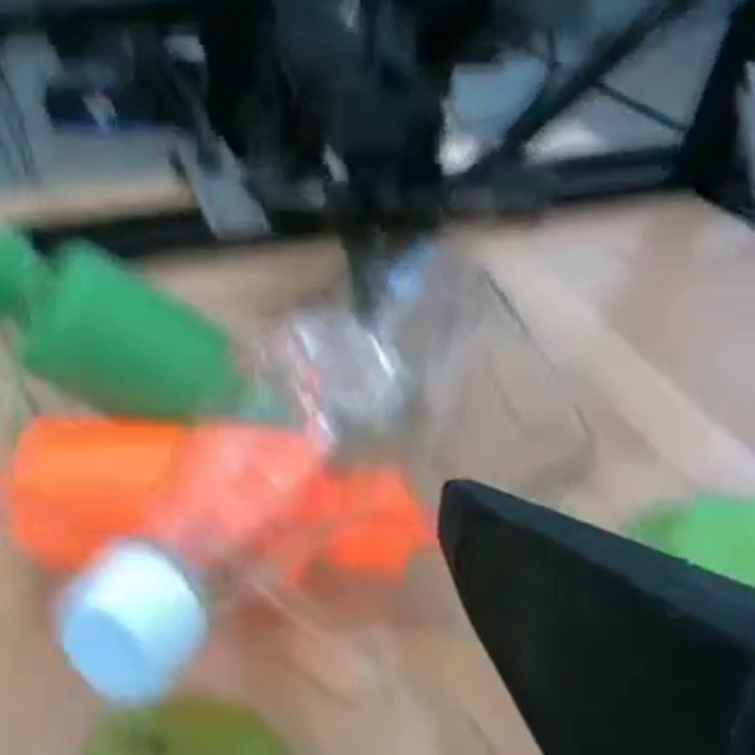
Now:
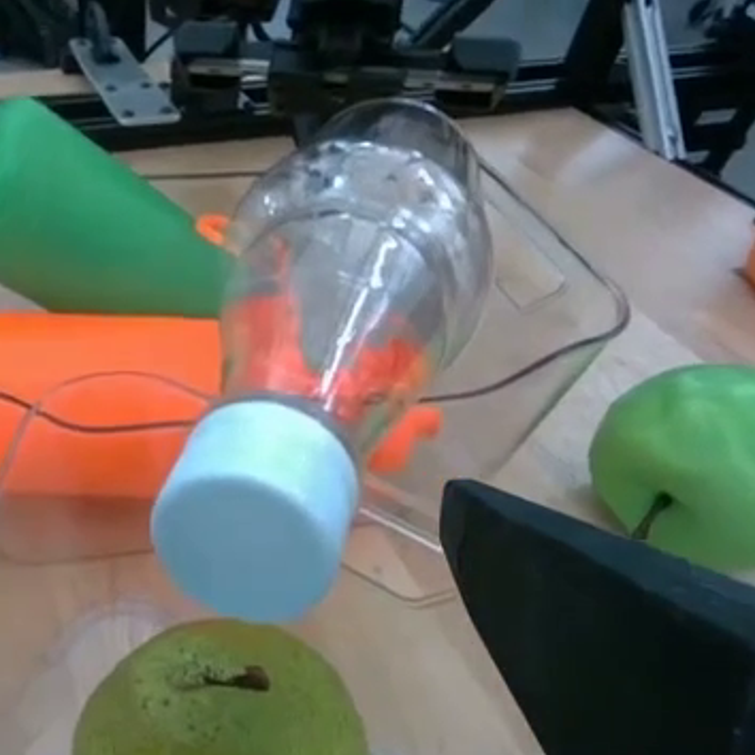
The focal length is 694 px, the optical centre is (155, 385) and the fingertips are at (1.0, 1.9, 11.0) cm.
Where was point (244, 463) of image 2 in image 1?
[107, 604]
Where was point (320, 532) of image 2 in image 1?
[152, 659]
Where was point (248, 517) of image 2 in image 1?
[110, 639]
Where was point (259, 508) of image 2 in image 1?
[114, 635]
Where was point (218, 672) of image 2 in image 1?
[146, 741]
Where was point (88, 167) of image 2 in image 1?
[138, 313]
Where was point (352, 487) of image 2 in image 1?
[199, 625]
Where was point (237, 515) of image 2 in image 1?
[103, 637]
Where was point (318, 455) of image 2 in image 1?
[167, 603]
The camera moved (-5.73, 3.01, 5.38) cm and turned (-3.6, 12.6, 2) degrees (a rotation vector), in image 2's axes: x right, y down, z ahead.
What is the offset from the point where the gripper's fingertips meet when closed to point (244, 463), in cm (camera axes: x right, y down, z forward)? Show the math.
In image 1: (107, 604)
Lens distortion: small
Without the rotation = (107, 604) rotated by (3.6, -12.6, -2) degrees = (-42, 569)
Disparity in x = -42 − 244 = -286 px
Pixels from centre = -42 − 155 = -197 px
Depth = (focal length × move right − pixels from centre × move ahead) / disparity = (694 × (-5.73) − (-197) × 5.38) / (-286) = (-3976.62 − (-1059.86)) / (-286) = -2916.76 / (-286) = 10.2 cm
Right of the camera = (x − centre x) × depth / focal length = (244 − 155) × 10.2 / 694 = 1.3 cm
Down from the camera = (y − centre y) × depth / focal length = (463 − 385) × 10.2 / 694 = 1.1 cm
From the fingertips = (right, down, depth) − fingertips = (1.3, 1.1, 10.2) − (1.0, 1.9, 11.0) = (0.3, -0.8, -0.8) cm
Between the fingers? yes
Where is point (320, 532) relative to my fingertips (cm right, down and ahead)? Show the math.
In image 1: (152, 659)
Lens distortion: small
Without the rotation = (152, 659) rotated by (3.6, -12.6, -2) degrees = (8, 618)
Disparity in x = 8 − 320 = -312 px
Pixels from centre = 8 − 155 = -147 px
Depth = (focal length × move right − pixels from centre × move ahead) / disparity = (694 × (-5.73) − (-147) × 5.38) / (-312) = (-3976.62 − (-790.86)) / (-312) = -3185.76 / (-312) = 10.2 cm
Right of the camera = (x − centre x) × depth / focal length = (320 − 155) × 10.2 / 694 = 2.4 cm
Down from the camera = (y − centre y) × depth / focal length = (532 − 385) × 10.2 / 694 = 2.2 cm
From the fingertips = (right, down, depth) − fingertips = (2.4, 2.2, 10.2) − (1.0, 1.9, 11.0) = (1.4, 0.3, -0.8) cm
Between the fingers? yes
